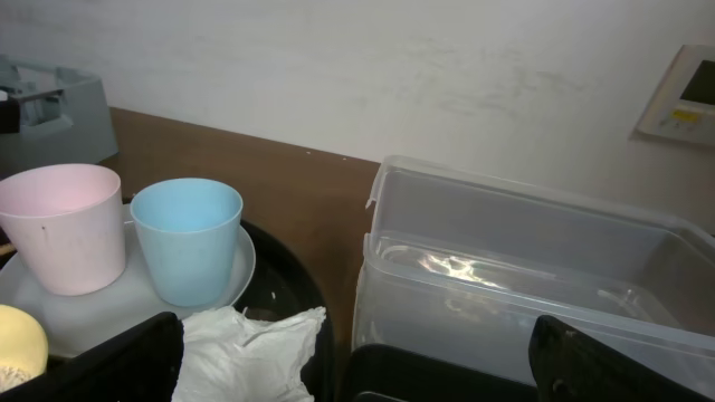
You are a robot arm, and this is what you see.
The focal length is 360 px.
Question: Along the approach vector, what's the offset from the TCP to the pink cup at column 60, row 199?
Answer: About 0.185 m, forward only.

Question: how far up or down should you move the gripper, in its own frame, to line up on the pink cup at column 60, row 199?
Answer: It's 0.046 m down in the gripper's frame.

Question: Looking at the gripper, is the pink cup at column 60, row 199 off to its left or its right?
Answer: The pink cup at column 60, row 199? left.

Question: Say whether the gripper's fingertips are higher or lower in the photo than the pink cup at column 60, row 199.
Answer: The gripper's fingertips are lower in the photo.

